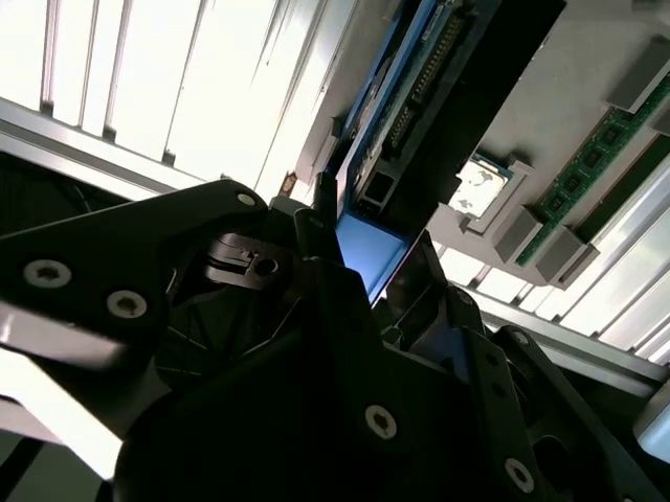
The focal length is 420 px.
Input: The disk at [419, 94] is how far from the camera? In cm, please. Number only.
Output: 10.6
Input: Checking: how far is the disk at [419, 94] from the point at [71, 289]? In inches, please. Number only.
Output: 3.5
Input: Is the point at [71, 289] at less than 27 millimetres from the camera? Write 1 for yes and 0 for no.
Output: 0
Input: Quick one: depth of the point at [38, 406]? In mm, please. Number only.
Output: 65
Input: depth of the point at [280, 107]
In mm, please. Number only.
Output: 258
